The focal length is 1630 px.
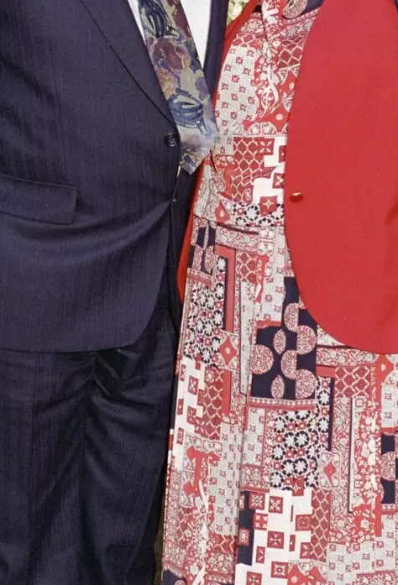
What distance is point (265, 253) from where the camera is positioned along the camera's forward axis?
2.87 m

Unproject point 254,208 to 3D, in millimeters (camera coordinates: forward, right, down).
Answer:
(2869, 98, -148)

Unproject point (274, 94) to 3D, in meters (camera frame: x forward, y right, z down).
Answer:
(2.86, 0.13, -0.35)

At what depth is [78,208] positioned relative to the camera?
2.85 metres

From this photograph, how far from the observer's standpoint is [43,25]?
276cm

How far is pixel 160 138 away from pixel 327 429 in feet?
1.93

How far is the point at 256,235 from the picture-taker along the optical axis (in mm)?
2872

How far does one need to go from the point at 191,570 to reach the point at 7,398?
0.48 metres

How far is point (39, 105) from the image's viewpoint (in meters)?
2.79

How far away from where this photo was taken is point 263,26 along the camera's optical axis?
291cm

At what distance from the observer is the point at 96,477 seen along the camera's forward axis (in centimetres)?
313

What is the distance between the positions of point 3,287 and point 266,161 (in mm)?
510

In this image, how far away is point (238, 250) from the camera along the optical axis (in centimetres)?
290

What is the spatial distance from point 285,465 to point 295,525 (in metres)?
0.11

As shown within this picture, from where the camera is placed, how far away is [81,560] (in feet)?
10.5

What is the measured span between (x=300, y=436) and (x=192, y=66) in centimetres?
68

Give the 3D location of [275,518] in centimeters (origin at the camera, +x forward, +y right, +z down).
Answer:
(292, 14, 40)

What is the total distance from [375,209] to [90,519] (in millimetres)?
848
